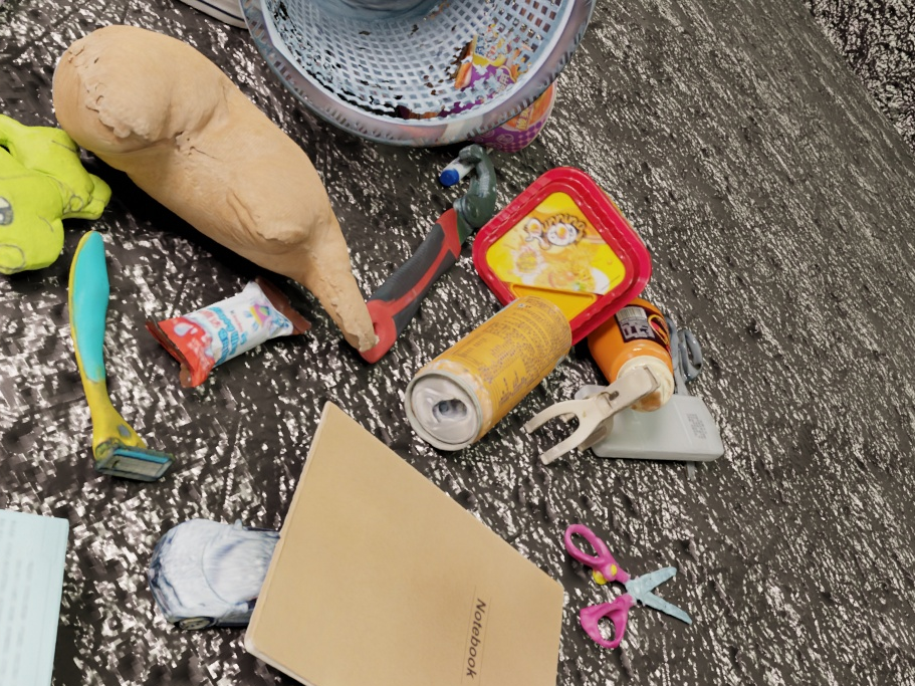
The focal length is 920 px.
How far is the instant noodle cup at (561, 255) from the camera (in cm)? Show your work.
Edges: (514, 198), (612, 315)
True size ≈ 12.2 cm
Size in the image = √((612 - 514)² + (315 - 198)²) = 153 px
Distance = focal length × true size / size in the image = 920 × 12.2 / 153 = 73.4 cm
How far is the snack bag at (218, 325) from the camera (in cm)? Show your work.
Edges: (170, 354), (285, 296)
True size ≈ 7.1 cm
Size in the image = √((285 - 170)² + (354 - 296)²) = 129 px
Distance = focal length × true size / size in the image = 920 × 7.1 / 129 = 50.6 cm
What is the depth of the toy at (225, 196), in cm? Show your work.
Edges: (52, 90), (373, 328)
True size ≈ 23.0 cm
Size in the image = √((373 - 52)² + (328 - 90)²) = 400 px
Distance = focal length × true size / size in the image = 920 × 23.0 / 400 = 52.9 cm
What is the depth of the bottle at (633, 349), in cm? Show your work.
Edges: (606, 320), (669, 399)
True size ≈ 7.8 cm
Size in the image = √((669 - 606)² + (399 - 320)²) = 101 px
Distance = focal length × true size / size in the image = 920 × 7.8 / 101 = 71.0 cm
